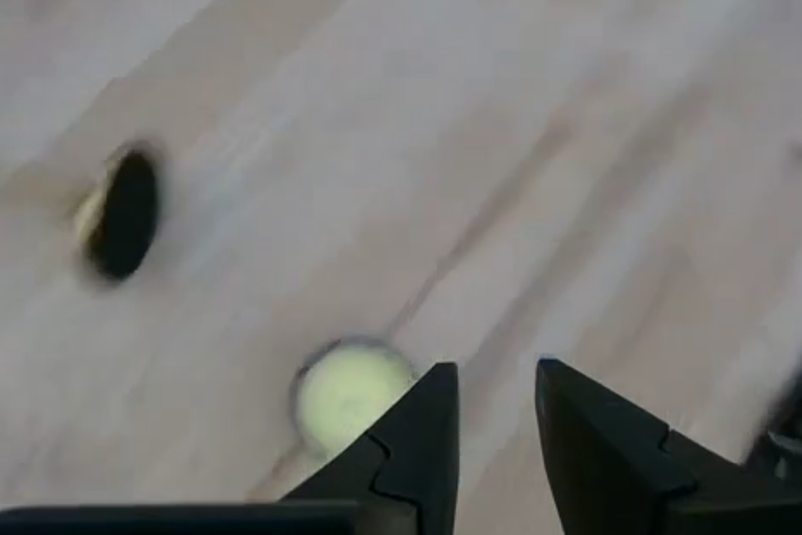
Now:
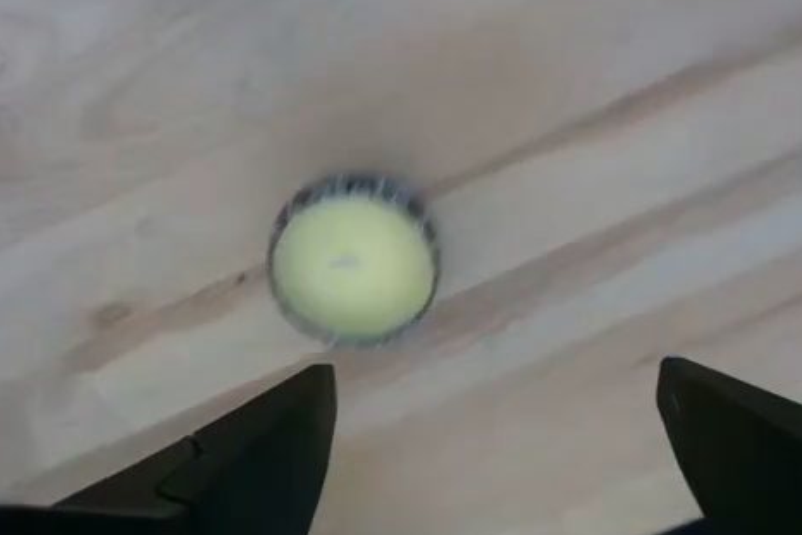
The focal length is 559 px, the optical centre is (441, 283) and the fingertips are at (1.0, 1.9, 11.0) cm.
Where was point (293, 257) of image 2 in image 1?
[311, 414]
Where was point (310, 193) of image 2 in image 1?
[306, 366]
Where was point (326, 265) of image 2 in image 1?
[337, 411]
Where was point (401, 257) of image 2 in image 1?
[387, 382]
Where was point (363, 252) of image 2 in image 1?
[357, 391]
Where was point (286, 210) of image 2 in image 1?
[292, 387]
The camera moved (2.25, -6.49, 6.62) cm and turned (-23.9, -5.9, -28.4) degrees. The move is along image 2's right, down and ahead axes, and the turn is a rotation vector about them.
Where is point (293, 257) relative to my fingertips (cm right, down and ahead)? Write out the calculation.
Match in image 1: (311, 414)
Lens distortion: small
Without the rotation = (311, 414) rotated by (23.9, 5.9, 28.4) degrees = (379, 123)
Shift in y = 123 - 257 = -134 px
Pixels from centre = 123 - 283 = -160 px
Depth = (focal length · move down - pixels from centre · move ahead) / shift = (559 · (-6.49) - (-160) · 6.62) / (-134) = (-3627.91 - (-1059.2)) / (-134) = -2568.71 / (-134) = 19.2 cm
Right of the camera = (x - centre x) · depth / focal length = (293 - 441) · 19.2 / 559 = -5.1 cm
Down from the camera = (y - centre y) · depth / focal length = (257 - 283) · 19.2 / 559 = -0.9 cm
Offset = (right, down, depth) - fingertips = (-5.1, -0.9, 19.2) - (1.0, 1.9, 11.0) = (-6.1, -2.8, 8.2) cm
Between the fingers? no
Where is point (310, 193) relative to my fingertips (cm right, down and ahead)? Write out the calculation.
Match in image 1: (306, 366)
Lens distortion: small
Without the rotation = (306, 366) rotated by (23.9, 5.9, 28.4) degrees = (394, 75)
Shift in y = 75 - 193 = -118 px
Pixels from centre = 75 - 283 = -208 px
Depth = (focal length · move down - pixels from centre · move ahead) / shift = (559 · (-6.49) - (-208) · 6.62) / (-118) = (-3627.91 - (-1376.96)) / (-118) = -2250.95 / (-118) = 19.1 cm
Right of the camera = (x - centre x) · depth / focal length = (310 - 441) · 19.1 / 559 = -4.5 cm
Down from the camera = (y - centre y) · depth / focal length = (193 - 283) · 19.1 / 559 = -3.1 cm
Offset = (right, down, depth) - fingertips = (-4.5, -3.1, 19.1) - (1.0, 1.9, 11.0) = (-5.5, -5.0, 8.1) cm
Between the fingers? no
